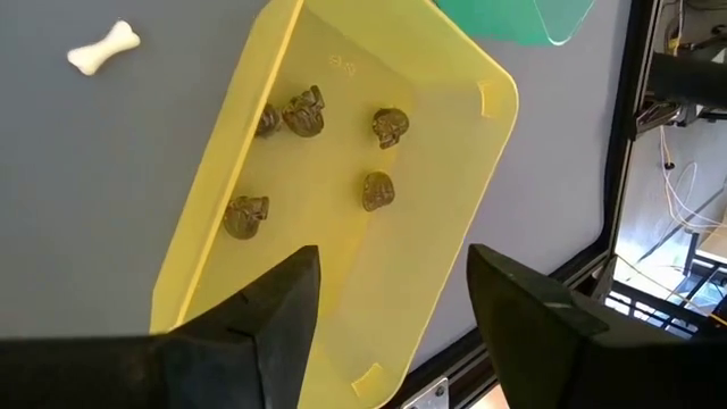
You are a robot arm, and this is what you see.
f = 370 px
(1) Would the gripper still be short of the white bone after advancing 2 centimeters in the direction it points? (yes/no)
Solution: yes
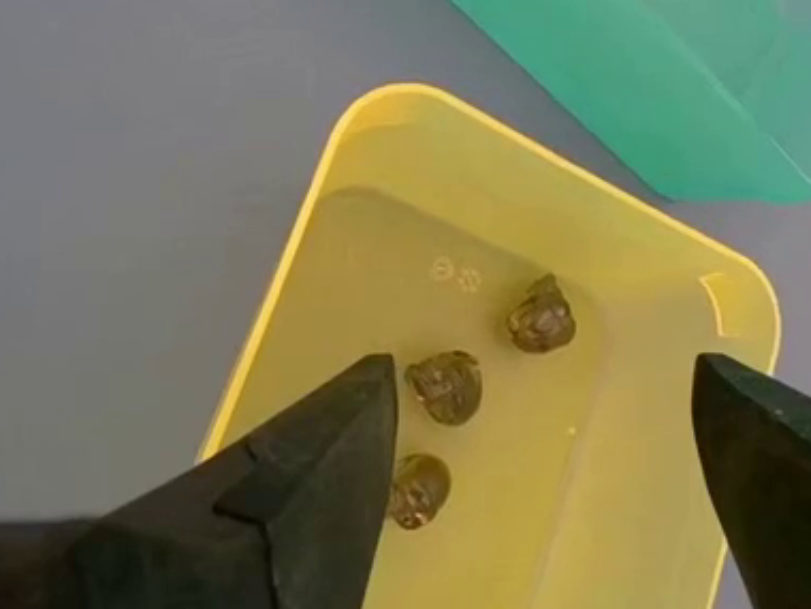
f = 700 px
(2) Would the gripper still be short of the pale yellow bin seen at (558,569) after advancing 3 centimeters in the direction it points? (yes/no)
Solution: yes
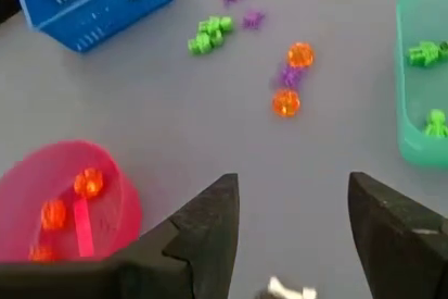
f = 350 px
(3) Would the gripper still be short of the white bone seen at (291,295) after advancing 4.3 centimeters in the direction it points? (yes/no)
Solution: yes
